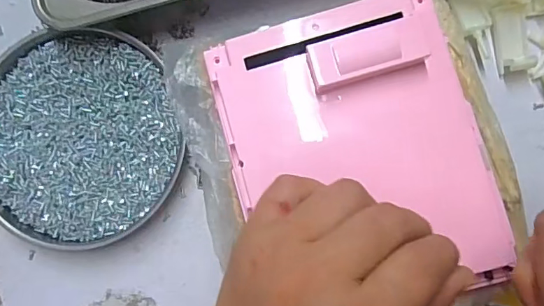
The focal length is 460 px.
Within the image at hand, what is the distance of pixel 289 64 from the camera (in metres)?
0.246

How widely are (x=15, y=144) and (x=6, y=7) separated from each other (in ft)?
0.338

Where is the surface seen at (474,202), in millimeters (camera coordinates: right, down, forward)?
(101, 25, 234)

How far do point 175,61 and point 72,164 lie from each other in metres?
0.095

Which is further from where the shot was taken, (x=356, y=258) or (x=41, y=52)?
(x=41, y=52)

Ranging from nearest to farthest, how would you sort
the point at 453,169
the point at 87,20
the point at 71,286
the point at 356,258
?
the point at 356,258, the point at 453,169, the point at 87,20, the point at 71,286

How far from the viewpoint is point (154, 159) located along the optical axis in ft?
0.963

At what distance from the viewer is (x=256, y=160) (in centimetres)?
24.4

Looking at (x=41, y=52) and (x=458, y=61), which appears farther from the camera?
(x=41, y=52)

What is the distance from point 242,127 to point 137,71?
0.308ft

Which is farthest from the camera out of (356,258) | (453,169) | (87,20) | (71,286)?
(71,286)

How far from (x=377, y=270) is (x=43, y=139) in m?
0.227

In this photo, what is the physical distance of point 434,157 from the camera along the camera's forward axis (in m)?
0.240

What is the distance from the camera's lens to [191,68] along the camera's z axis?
26.9cm

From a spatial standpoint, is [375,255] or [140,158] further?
[140,158]

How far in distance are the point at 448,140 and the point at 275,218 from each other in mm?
105

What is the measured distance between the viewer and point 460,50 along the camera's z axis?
0.257 meters

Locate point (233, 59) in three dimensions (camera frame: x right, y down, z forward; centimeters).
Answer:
(-2.0, -5.0, 24.8)

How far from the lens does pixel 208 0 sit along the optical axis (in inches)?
12.08

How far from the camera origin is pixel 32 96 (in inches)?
11.68

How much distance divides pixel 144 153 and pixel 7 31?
134 millimetres

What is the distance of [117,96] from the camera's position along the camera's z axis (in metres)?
0.300

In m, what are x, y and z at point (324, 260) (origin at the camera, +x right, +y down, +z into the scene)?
(0.019, 0.039, 0.171)
